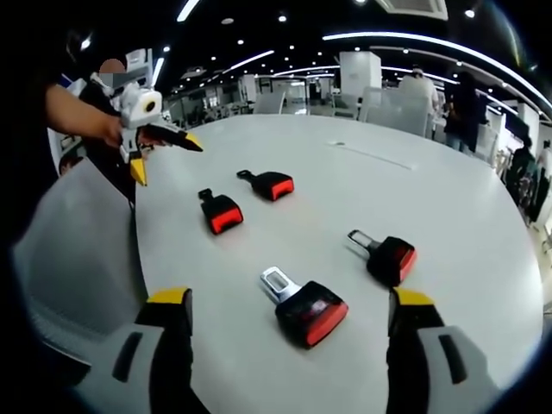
the point at [298, 307] camera range	12.9 centimeters
the point at [185, 70] camera range	387.3 centimeters
the point at [318, 79] camera range	487.4 centimeters
the point at [230, 184] camera range	37.1 centimeters
the point at [289, 281] camera range	16.8 centimeters
the point at [367, 153] camera range	47.0 centimeters
depth of the point at [150, 178]	49.2 centimeters
